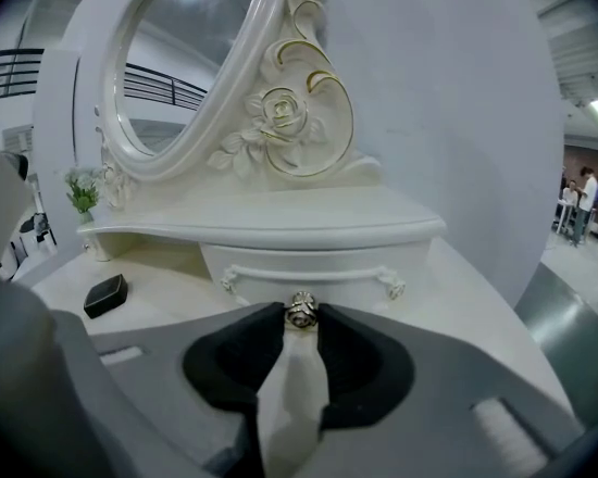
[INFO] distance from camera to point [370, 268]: 4 inches.
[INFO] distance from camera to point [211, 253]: 5 inches.
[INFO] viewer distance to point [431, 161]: 7 inches.
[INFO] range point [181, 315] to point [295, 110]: 11 inches.
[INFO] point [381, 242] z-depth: 4 inches.
